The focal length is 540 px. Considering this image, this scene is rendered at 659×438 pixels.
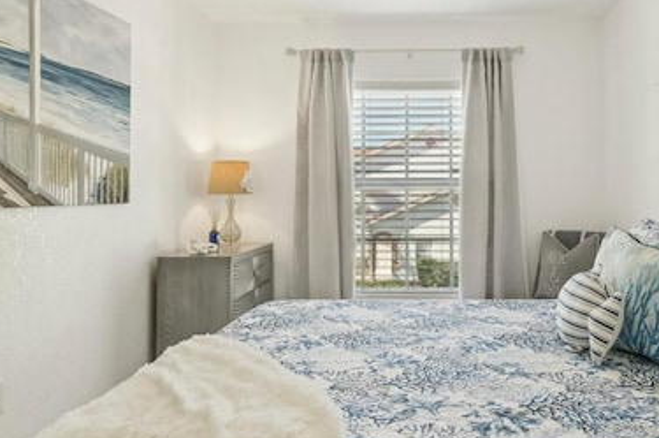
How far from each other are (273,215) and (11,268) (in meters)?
1.93

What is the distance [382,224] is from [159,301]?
159 centimetres

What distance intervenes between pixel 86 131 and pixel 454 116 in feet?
7.71

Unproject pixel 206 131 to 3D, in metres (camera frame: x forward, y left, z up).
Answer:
(4.06, 0.85, 0.64)

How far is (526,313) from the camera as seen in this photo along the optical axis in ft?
7.47

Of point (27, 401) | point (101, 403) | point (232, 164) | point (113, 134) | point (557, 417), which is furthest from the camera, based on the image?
point (232, 164)

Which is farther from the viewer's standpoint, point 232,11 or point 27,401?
point 232,11

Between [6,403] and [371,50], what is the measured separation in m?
2.92

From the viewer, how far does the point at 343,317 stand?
2390 millimetres

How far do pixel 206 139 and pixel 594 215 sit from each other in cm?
284

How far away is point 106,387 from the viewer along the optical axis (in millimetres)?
2984

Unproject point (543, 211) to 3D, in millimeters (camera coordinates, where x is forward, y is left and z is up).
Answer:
(3707, -1546, 51)

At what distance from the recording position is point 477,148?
12.1 ft

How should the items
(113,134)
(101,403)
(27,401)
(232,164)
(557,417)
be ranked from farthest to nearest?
1. (232,164)
2. (113,134)
3. (27,401)
4. (101,403)
5. (557,417)

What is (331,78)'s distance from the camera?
3.90 m

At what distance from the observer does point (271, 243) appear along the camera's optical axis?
4035 millimetres

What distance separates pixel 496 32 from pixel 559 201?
4.29 feet

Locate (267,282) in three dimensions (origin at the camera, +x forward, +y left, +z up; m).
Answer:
(3.96, 0.41, -0.44)

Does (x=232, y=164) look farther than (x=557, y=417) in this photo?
Yes

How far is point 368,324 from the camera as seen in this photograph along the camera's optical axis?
226 cm

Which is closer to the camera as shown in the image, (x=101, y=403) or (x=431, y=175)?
(x=101, y=403)

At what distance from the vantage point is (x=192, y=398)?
1.45 m

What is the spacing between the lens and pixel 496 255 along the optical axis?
363 cm
